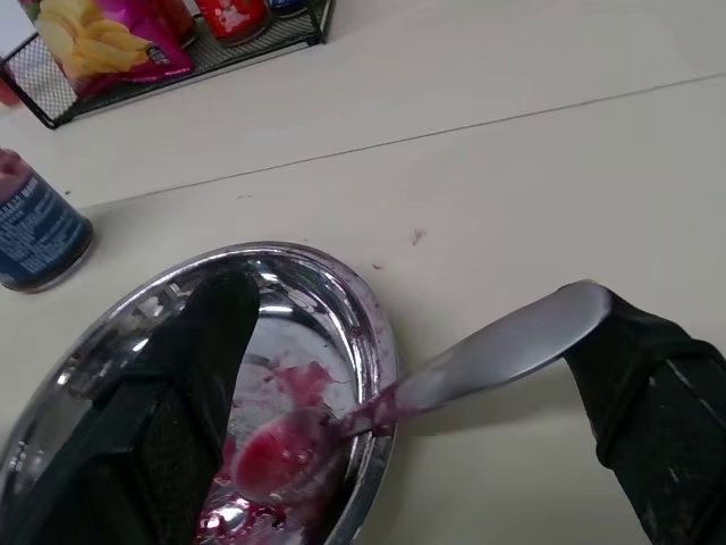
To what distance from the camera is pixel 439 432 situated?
13.8 cm

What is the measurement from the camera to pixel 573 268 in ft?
0.53

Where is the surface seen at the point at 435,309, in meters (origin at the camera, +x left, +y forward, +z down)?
(-0.029, 0.168, 0.014)

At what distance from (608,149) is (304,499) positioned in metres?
0.19

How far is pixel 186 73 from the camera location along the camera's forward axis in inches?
16.45

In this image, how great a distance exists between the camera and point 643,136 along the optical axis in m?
0.19

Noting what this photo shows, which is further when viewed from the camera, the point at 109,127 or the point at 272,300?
the point at 109,127

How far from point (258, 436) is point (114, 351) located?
8.9 centimetres

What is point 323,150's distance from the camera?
0.27 m

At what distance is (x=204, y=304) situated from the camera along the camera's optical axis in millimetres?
82

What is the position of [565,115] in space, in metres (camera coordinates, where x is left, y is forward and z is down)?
(-0.103, 0.219, -0.078)

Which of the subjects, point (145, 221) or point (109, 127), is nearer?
point (145, 221)

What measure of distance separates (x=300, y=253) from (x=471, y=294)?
0.221 feet

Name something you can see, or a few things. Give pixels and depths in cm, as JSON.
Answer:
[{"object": "round steel dish", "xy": [339, 284], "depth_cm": 16.2}, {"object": "spoon", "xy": [488, 346], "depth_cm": 9.5}]

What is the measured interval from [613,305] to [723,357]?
1.7 cm

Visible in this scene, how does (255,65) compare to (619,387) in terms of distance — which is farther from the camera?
(255,65)

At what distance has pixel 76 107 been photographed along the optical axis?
1.498 feet

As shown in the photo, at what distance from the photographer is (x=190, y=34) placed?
0.47 m
